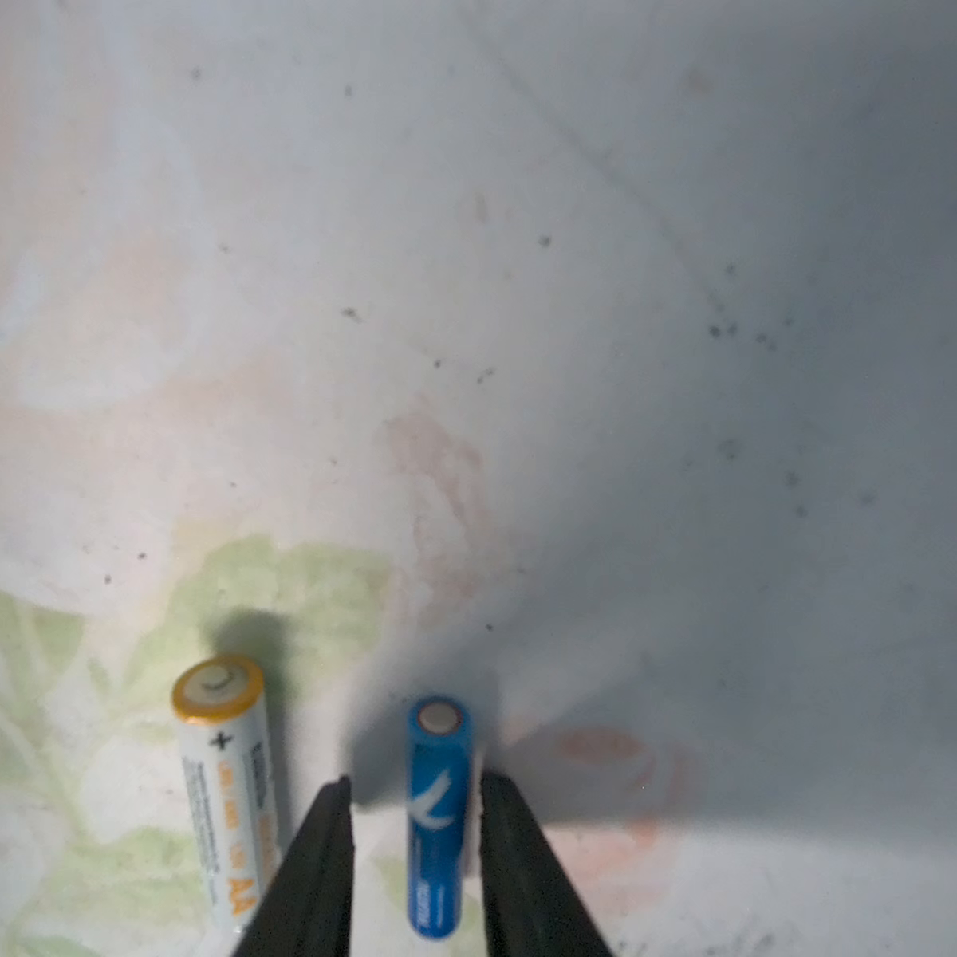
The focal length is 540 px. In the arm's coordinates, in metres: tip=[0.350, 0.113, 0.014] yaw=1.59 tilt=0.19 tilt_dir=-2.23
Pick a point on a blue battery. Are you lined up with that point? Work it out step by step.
Blue battery: pixel (434, 828)
Going straight down, the gripper lands at: (402, 798)
Offset right in the picture ≈ 0.006 m
Offset up in the picture ≈ 0.003 m
Picture right, in the arm's axes = (cos(yaw), sin(yaw)) = (cos(1.59), sin(1.59)) = (-0.019, 1.000)
Picture up, in the arm's axes = (-sin(yaw), cos(yaw)) = (-1.000, -0.019)
Move = offset right × picture right + offset up × picture up = 0.006 × (-0.019, 1.000) + 0.003 × (-1.000, -0.019) = (-0.003, 0.006) m
Goal = tip + move = (0.350, 0.113) + (-0.003, 0.006) = (0.347, 0.119) m
Length of the move = √((-0.003)² + 0.006²) = 0.007 m
Lined up (within 0.02 m)? 0.007 < 0.02, so yes
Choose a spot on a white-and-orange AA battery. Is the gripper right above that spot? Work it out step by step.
White-and-orange AA battery: pixel (229, 787)
Going straight down, the gripper lands at: (402, 798)
Offset right in the picture ≈ -0.028 m
Offset up in the picture ≈ 0.008 m
Picture right, in the arm's axes = (cos(yaw), sin(yaw)) = (cos(1.59), sin(1.59)) = (-0.019, 1.000)
Picture up, in the arm's axes = (-sin(yaw), cos(yaw)) = (-1.000, -0.019)
Move = offset right × picture right + offset up × picture up = -0.028 × (-0.019, 1.000) + 0.008 × (-1.000, -0.019) = (-0.007, -0.028) m
Goal = tip + move = (0.350, 0.113) + (-0.007, -0.028) = (0.343, 0.085) m
Length of the move = √((-0.007)² + (-0.028)²) = 0.029 m
Lined up (within 0.02 m)? 0.029 ≥ 0.02, so no
